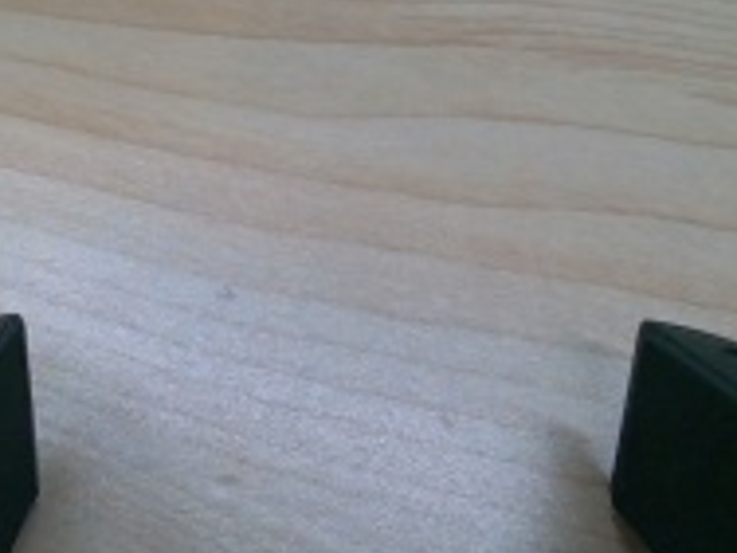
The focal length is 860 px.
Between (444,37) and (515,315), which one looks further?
(444,37)

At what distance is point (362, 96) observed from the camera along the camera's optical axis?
14.1 cm

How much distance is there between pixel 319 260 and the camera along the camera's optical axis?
0.123m

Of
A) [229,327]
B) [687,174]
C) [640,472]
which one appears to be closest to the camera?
[640,472]

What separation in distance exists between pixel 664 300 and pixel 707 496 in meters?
0.050

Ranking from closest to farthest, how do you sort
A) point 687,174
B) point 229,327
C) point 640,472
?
1. point 640,472
2. point 229,327
3. point 687,174

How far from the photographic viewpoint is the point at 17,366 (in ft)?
0.274

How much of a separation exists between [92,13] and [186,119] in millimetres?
29

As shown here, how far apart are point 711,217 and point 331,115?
2.34 inches

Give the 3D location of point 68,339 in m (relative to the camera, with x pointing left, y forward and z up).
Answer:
(0.041, 0.112, -0.008)

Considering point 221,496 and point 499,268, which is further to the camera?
point 499,268

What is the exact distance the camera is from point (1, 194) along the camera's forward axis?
123 millimetres

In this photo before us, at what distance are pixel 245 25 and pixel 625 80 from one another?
6.4 cm

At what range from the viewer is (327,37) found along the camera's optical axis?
147mm

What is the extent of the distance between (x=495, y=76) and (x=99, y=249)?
0.071 metres

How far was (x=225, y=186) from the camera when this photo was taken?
0.128 meters

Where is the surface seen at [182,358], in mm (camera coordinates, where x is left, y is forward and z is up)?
(25, 112, -11)

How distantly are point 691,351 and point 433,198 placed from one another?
0.174 feet

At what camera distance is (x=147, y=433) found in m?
0.106

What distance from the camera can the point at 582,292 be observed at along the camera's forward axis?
12.6 cm

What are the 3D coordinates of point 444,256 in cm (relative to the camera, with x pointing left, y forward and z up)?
(-1.1, 12.6, 0.3)

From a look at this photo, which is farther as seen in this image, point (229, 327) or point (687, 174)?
point (687, 174)

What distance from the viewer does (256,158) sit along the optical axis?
13.2cm
